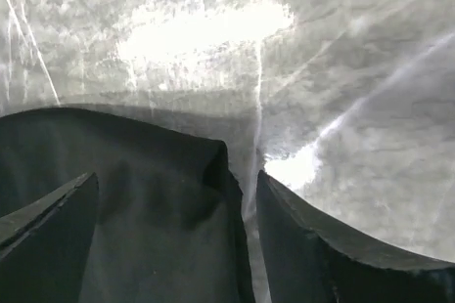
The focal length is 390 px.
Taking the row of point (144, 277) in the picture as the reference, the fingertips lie above it.
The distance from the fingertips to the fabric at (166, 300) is 13.1 centimeters.
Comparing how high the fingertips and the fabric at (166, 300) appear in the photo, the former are higher.
